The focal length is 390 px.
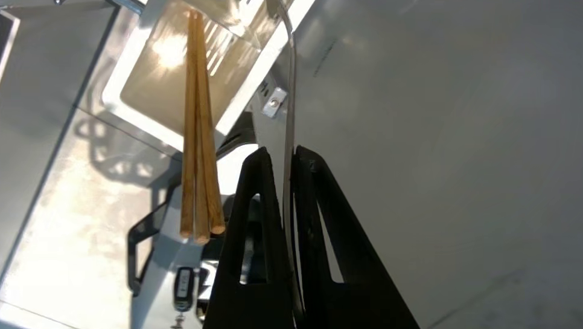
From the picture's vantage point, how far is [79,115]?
33.11 inches

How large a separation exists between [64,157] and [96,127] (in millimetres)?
116

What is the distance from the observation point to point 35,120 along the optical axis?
1.867ft

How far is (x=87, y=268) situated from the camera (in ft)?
3.316

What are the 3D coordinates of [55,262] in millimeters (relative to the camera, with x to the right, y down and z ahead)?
(-645, 267, 994)

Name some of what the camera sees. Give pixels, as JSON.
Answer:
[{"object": "slim silver fork", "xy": [289, 100]}, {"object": "wooden chopsticks", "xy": [197, 141]}, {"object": "white utensil caddy", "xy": [128, 64]}]

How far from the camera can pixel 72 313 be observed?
106.6 centimetres

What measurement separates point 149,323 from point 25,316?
0.598m

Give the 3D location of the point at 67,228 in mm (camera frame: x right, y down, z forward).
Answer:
(-583, 166, 955)

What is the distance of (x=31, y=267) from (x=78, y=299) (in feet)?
0.512

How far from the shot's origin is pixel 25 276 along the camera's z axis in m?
0.999

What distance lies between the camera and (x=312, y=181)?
0.093 meters

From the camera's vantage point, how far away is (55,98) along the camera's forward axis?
62.3 cm

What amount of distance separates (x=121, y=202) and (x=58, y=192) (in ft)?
0.507

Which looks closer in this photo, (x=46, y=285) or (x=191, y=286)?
(x=191, y=286)

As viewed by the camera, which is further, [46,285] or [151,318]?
[46,285]

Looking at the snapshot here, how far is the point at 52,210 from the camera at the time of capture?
3.048ft
